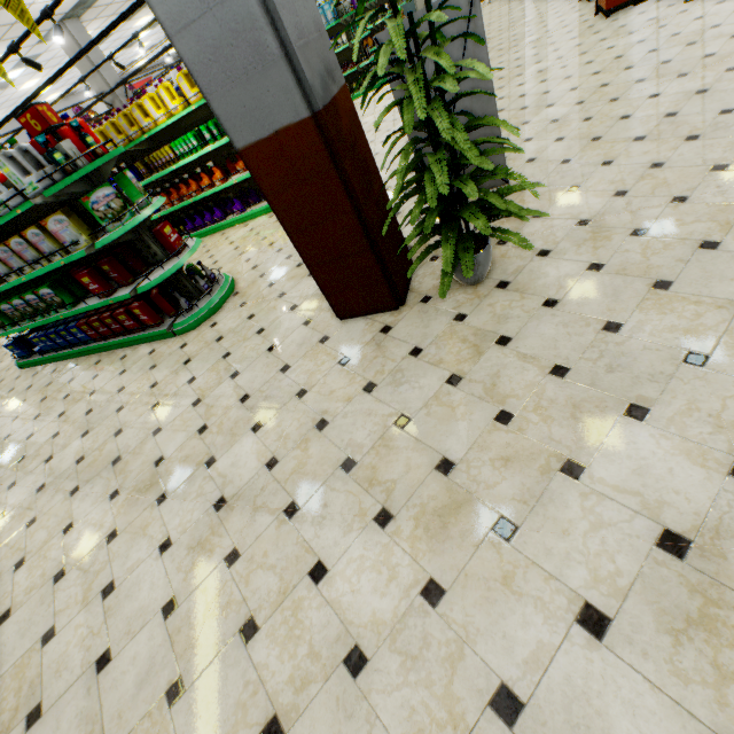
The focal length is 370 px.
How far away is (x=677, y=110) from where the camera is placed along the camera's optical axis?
357 cm

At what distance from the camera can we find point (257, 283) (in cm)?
493

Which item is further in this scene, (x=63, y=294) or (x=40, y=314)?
(x=40, y=314)

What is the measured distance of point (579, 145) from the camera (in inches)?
153

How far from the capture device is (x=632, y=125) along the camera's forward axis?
12.2 feet

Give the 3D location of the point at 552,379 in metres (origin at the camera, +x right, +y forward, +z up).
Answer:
(1.09, 2.15, -0.07)

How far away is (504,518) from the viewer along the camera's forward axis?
175 cm

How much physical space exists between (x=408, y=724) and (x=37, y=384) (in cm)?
705

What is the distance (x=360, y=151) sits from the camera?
271 centimetres

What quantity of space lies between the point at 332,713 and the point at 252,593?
28.2 inches

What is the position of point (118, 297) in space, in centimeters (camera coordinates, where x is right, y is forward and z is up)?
(-303, 448, 85)

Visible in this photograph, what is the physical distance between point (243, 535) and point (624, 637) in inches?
77.2

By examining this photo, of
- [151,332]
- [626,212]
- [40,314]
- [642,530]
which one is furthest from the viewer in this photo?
[40,314]

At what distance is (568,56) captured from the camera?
6047 mm

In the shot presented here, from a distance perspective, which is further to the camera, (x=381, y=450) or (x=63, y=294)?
(x=63, y=294)

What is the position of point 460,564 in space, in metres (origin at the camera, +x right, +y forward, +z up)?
(0.43, 1.70, -0.91)

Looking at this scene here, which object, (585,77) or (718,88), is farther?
(585,77)

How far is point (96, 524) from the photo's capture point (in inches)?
116

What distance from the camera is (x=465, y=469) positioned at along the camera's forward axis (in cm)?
200

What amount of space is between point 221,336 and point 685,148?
4.80 m

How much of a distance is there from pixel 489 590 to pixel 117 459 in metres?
3.43

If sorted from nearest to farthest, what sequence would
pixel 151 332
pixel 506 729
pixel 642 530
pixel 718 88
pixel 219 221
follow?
pixel 506 729 < pixel 642 530 < pixel 718 88 < pixel 151 332 < pixel 219 221

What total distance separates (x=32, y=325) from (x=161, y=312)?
201 cm
